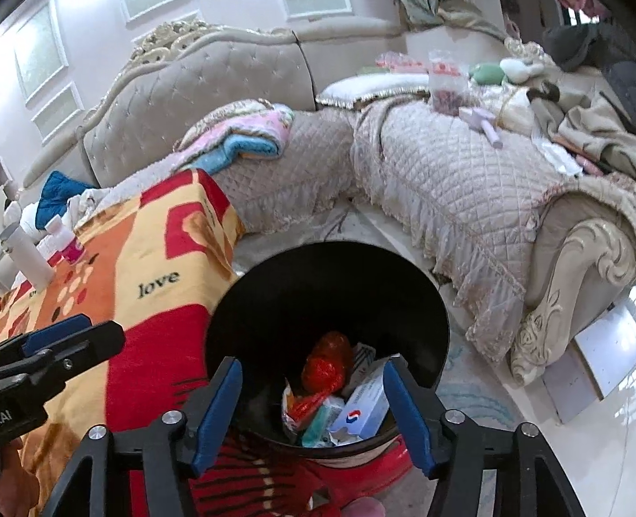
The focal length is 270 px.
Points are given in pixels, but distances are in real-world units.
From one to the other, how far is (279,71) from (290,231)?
3.349ft

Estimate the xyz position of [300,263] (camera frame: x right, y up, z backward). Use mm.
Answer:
(-18, -6, -290)

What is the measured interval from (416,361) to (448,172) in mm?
547

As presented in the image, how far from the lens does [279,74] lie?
4.382ft

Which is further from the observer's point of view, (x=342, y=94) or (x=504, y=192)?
(x=342, y=94)

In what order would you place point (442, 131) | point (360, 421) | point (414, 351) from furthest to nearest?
1. point (442, 131)
2. point (414, 351)
3. point (360, 421)

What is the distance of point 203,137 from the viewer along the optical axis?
980 mm

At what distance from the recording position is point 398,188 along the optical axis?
91.0 cm

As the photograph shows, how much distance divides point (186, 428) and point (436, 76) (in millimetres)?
1191

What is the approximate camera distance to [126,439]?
0.053 m

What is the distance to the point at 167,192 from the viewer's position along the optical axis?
18.96 inches

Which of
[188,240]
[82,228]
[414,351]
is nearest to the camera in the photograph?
[414,351]

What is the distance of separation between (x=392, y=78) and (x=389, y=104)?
364 mm

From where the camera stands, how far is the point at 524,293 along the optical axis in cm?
44.6

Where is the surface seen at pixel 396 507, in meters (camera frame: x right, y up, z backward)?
(0.171, -0.500, -0.367)

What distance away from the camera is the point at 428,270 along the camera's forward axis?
85.8 centimetres

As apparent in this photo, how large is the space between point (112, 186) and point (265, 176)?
45.85 inches

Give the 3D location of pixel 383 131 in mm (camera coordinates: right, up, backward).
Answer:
(243, 478, -926)

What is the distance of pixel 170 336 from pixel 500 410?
2.291 ft

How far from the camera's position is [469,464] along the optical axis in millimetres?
46

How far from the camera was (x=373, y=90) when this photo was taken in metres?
1.135

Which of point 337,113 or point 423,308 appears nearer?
point 423,308

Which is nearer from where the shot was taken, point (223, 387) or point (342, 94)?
point (223, 387)
